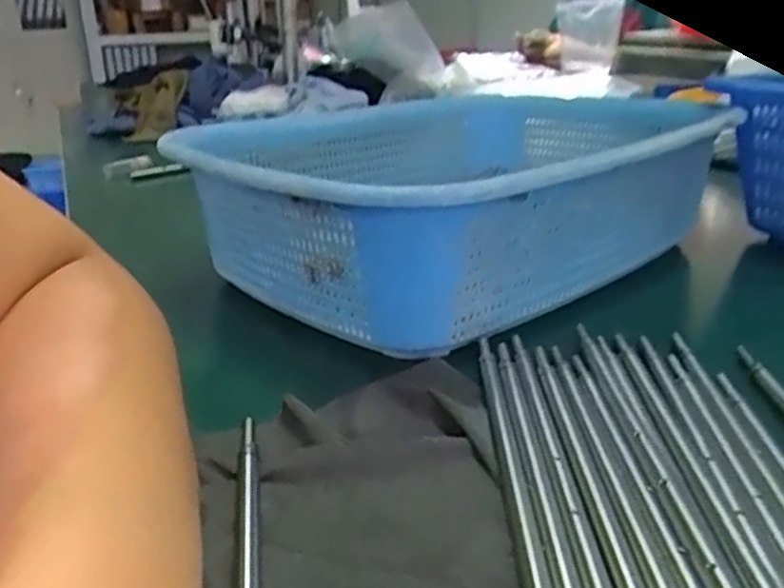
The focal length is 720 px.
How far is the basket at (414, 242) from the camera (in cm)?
41.7
